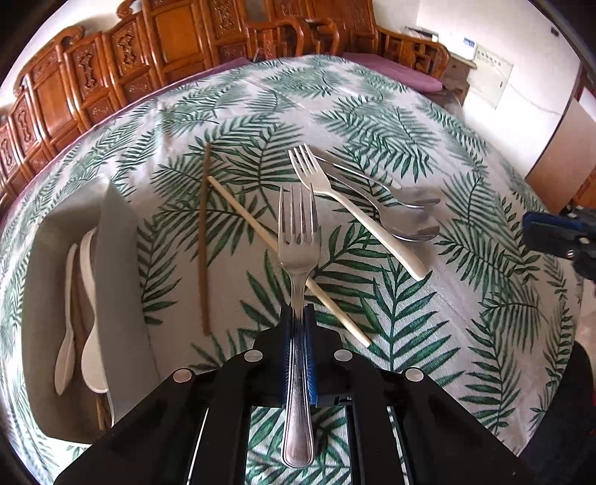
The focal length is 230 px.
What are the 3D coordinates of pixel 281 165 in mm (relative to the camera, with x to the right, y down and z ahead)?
(-16, -85, 209)

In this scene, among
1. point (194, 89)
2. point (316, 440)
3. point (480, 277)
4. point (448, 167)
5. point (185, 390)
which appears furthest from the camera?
point (194, 89)

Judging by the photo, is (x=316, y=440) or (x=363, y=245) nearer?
(x=316, y=440)

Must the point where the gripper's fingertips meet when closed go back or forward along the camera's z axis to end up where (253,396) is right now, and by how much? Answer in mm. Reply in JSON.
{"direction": "back", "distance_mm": 63}

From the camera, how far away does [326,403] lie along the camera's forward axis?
0.067 m

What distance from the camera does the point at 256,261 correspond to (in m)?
0.159

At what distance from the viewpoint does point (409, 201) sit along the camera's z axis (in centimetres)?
18.9

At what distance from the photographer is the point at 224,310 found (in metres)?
0.142

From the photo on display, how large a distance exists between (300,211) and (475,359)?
17.4 cm

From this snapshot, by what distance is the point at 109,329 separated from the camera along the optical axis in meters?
0.088

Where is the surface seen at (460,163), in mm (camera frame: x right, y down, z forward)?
(213, -119, 227)

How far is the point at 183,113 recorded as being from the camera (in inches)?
11.29

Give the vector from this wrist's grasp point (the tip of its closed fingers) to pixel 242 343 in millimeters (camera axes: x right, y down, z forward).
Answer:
(-34, 20, 1)

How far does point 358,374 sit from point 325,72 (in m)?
0.528

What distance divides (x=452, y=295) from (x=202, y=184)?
237 millimetres

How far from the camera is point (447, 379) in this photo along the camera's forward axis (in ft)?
0.374

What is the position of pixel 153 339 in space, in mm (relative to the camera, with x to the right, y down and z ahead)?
(-100, 59, 129)

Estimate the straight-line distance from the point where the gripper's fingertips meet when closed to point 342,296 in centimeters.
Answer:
3.4

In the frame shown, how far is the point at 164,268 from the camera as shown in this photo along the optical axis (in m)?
0.156

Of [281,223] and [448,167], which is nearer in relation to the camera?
[281,223]

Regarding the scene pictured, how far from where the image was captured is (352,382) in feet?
0.224

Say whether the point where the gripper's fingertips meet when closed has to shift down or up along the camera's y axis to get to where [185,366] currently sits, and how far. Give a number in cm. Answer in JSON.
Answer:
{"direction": "down", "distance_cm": 3.8}

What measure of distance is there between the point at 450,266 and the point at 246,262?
0.159 metres

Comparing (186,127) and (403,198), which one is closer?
(403,198)

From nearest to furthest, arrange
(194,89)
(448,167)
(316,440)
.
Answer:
1. (316,440)
2. (448,167)
3. (194,89)

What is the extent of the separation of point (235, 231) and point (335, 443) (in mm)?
163

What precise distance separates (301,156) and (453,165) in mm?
194
